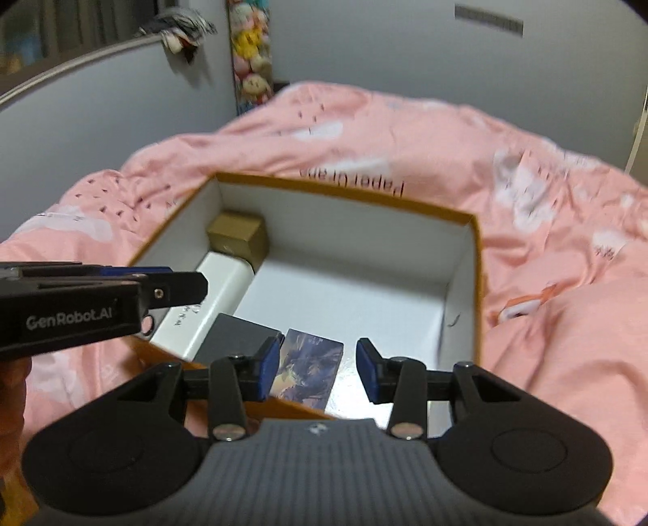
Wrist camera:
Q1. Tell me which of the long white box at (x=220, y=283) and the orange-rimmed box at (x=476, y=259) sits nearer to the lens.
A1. the orange-rimmed box

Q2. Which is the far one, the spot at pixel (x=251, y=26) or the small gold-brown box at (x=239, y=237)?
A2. the spot at pixel (x=251, y=26)

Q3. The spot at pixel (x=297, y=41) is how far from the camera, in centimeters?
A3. 155 centimeters

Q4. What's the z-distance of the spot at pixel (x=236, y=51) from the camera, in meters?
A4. 1.53 meters

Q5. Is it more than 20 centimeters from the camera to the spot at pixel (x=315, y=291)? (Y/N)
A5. Y

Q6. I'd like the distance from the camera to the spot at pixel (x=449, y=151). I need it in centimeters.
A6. 43 centimeters

